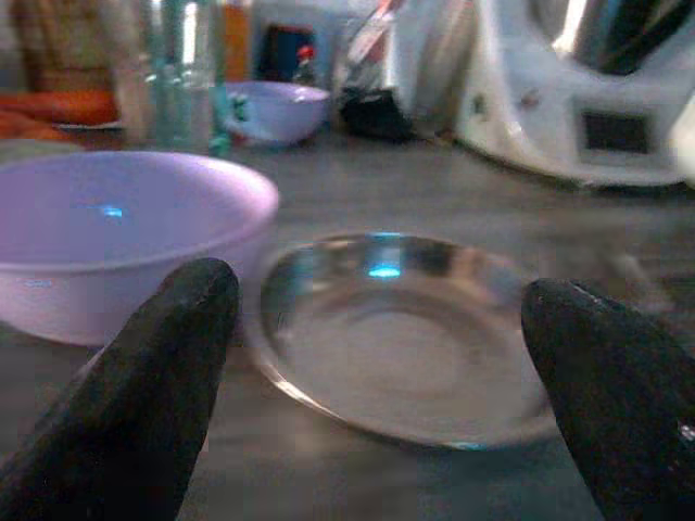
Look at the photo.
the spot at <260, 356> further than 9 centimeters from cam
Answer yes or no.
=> yes
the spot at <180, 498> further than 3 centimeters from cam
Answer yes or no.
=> yes
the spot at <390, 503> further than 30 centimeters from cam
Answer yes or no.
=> no
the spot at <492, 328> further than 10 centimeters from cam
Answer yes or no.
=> yes
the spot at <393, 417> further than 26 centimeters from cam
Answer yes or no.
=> no
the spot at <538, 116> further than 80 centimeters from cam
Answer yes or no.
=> no
